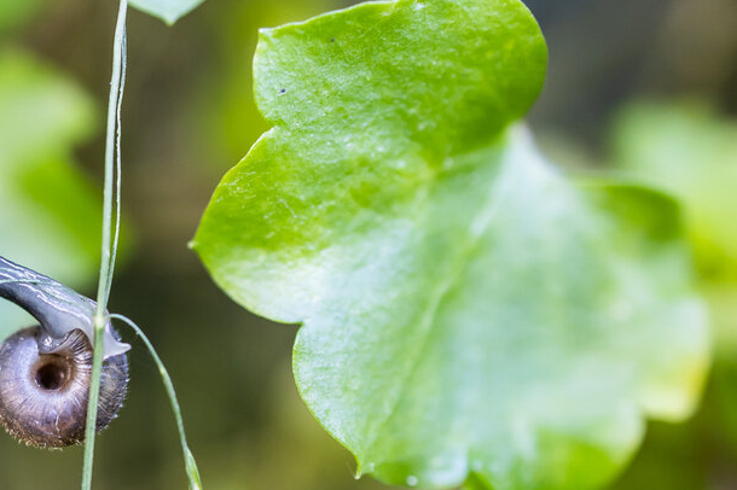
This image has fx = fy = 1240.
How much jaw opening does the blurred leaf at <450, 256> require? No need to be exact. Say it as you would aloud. One inch.
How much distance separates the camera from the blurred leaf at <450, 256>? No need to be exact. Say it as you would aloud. Three inches.
